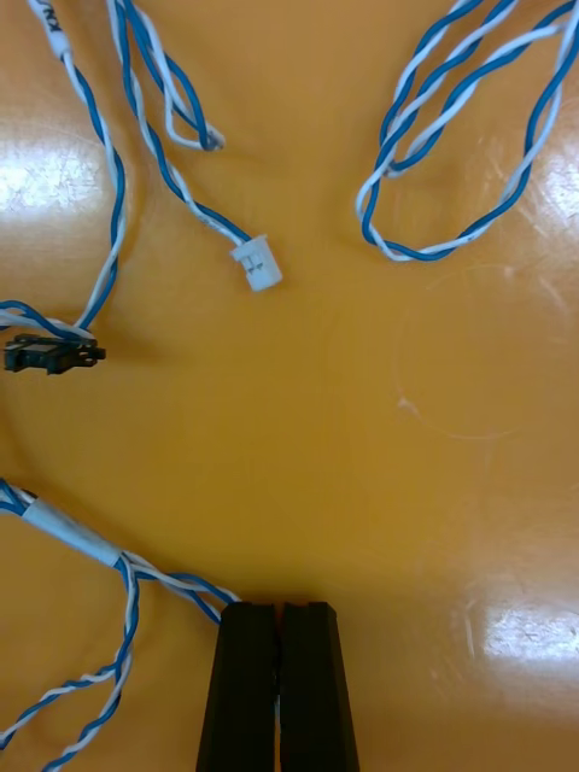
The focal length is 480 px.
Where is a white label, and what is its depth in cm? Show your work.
Pixel: (41, 515)
Endpoints: (28, 507), (117, 559)
Span in pixels = sqrt((117 - 28)^2 + (559 - 507)^2) = 103 px
Physical span ≈ 2.1 cm
Distance from the camera = focal length * physical span / span in pixels = 480 * 2.1 / 103 = 9.8 cm
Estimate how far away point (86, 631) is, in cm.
10.6
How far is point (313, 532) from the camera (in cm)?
9.7
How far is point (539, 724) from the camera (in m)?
0.107
